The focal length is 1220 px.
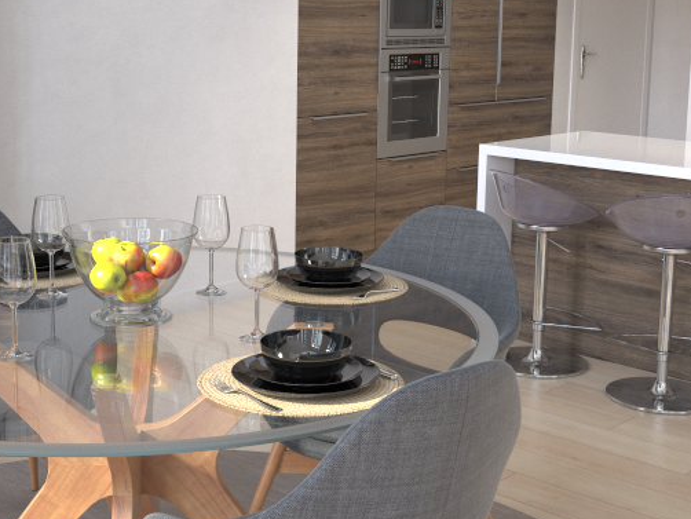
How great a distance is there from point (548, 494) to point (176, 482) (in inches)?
56.7

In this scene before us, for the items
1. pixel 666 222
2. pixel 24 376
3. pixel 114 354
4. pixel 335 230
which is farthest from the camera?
pixel 335 230

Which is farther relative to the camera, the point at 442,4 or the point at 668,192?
the point at 442,4

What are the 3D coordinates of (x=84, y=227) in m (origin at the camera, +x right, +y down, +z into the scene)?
(-0.55, -0.07, 2.57)

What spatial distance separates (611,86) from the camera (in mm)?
8013

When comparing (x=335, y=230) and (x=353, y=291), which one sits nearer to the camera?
(x=353, y=291)

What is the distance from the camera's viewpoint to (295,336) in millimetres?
2191

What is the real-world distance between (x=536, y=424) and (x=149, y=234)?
79.9 inches

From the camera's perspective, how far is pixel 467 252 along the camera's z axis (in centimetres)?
316

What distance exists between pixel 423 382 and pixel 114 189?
3.57 m

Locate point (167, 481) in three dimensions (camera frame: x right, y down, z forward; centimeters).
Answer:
(-37, 46, 258)

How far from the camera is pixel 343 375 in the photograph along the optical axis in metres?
2.13

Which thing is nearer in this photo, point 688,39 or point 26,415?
point 26,415

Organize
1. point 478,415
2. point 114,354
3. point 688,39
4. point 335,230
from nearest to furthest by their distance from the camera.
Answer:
point 478,415, point 114,354, point 335,230, point 688,39

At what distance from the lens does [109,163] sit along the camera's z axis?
511 cm

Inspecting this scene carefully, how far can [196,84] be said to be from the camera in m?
5.39

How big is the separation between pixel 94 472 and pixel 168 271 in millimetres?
473

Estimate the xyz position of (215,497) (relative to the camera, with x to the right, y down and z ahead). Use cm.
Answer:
(-27, 50, 259)

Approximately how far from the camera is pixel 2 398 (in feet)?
6.62

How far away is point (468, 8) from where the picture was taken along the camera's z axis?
6.76 meters

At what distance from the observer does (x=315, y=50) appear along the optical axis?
5.91 metres

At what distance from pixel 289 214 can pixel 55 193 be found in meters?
1.37

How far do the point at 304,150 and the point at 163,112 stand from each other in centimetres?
92
